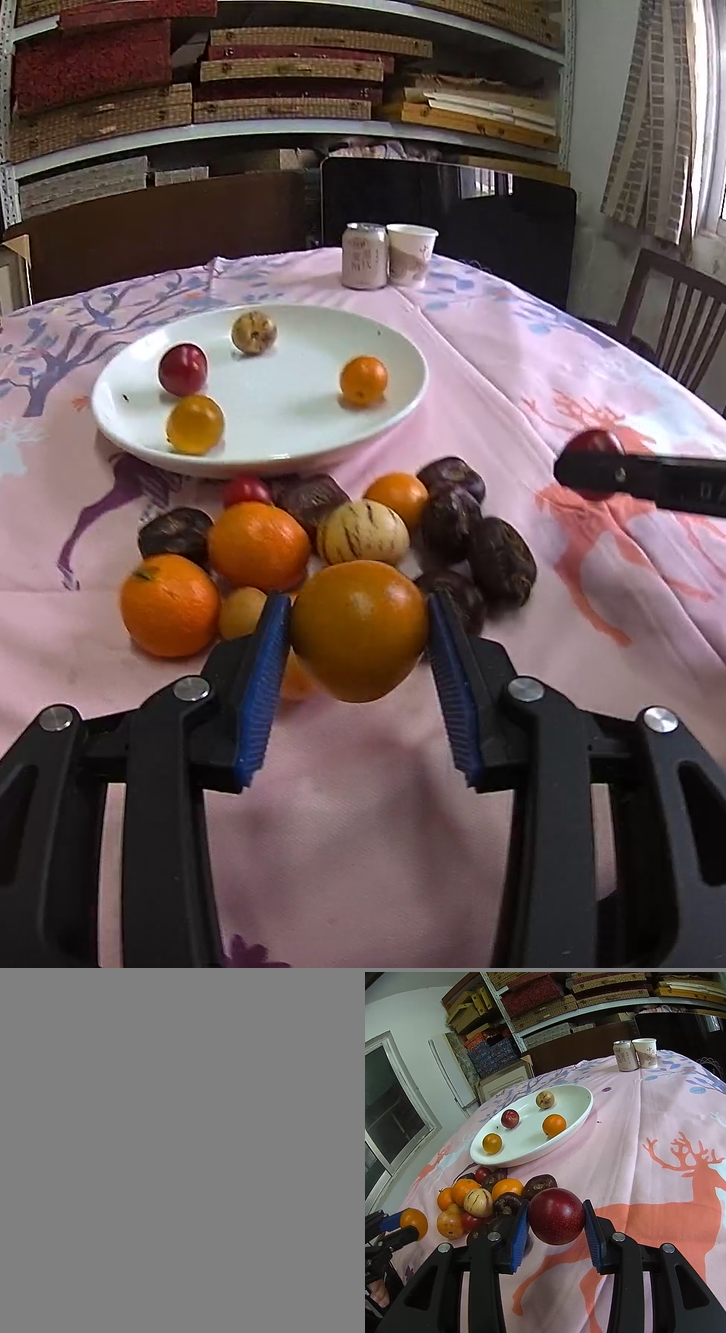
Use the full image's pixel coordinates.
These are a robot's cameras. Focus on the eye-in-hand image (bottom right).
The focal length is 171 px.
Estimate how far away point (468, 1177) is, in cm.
26.5
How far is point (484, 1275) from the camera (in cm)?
5.1
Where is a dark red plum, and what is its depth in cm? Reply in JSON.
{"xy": [556, 1216], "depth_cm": 9.5}
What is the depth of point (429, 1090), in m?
1.086
